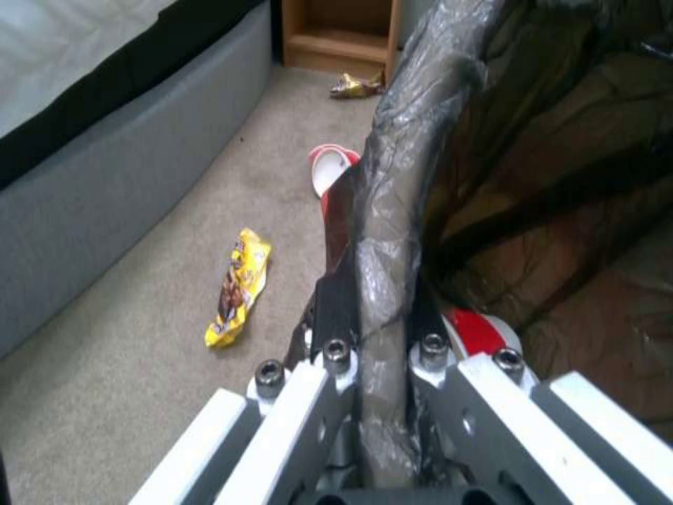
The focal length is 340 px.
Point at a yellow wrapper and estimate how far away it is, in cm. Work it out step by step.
Position in the image: (244, 283)
Edge pixels: (222, 285), (256, 296)
Size in pixels = sqrt((256 - 222)^2 + (296 - 285)^2) = 36 px
Actual size: about 5.9 cm
Distance = focal length * actual size / size in pixels = 340 * 5.9 / 36 = 55.7 cm
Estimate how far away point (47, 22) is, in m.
0.408
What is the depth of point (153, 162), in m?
0.652
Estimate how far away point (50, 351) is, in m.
0.522
